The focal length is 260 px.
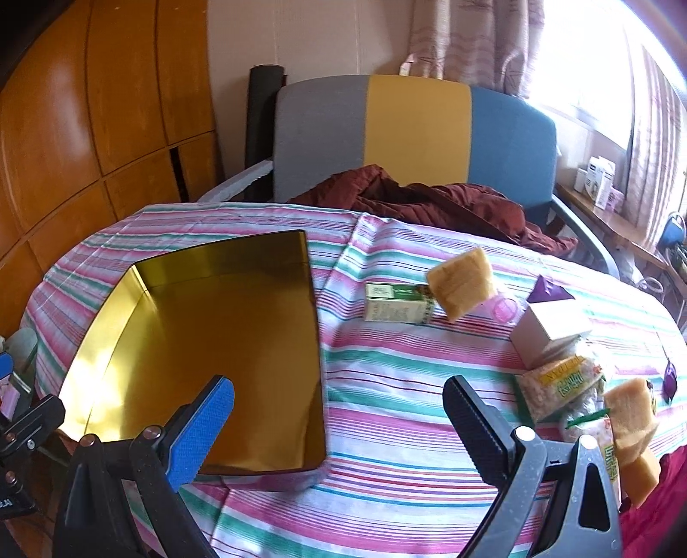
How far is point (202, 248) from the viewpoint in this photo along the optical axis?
0.322 metres

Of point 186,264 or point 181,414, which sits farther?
point 186,264

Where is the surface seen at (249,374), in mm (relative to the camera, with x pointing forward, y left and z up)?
(234, 84, -70)

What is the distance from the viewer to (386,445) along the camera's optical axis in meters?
0.179

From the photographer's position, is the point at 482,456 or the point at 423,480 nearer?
the point at 482,456

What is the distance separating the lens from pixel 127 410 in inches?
7.57

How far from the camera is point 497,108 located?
0.624 meters

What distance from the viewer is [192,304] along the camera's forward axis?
0.308 meters

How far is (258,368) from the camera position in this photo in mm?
238

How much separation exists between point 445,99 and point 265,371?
0.993 metres

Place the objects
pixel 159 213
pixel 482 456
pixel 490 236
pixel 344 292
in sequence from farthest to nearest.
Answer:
1. pixel 159 213
2. pixel 490 236
3. pixel 344 292
4. pixel 482 456

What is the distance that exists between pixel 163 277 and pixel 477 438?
41.3 cm

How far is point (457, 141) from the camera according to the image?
730 mm

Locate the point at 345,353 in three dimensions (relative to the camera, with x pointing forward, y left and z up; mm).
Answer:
(251, -8, -52)

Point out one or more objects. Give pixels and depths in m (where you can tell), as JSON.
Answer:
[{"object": "green carton", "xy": [399, 303], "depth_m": 0.258}, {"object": "open gold tin", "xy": [99, 344]}]

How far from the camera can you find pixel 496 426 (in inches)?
2.62

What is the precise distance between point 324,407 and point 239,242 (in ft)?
0.830

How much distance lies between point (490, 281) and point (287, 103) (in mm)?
1036
